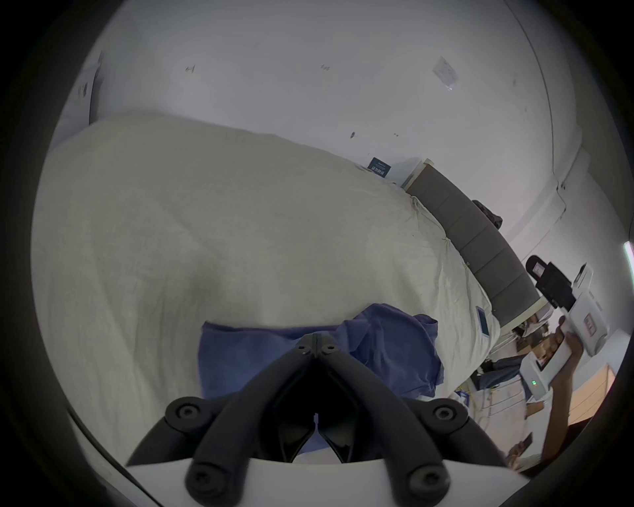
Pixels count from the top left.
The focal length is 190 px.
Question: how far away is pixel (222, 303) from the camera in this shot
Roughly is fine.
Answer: 23 cm

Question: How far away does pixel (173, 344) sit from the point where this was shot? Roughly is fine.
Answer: 16 cm

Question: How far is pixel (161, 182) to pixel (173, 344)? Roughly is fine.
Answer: 33 cm

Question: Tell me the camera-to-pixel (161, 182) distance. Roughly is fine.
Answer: 29 cm

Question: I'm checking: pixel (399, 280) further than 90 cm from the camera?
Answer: no

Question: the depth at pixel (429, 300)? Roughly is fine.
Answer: 49 cm

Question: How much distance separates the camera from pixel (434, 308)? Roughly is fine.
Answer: 47 cm

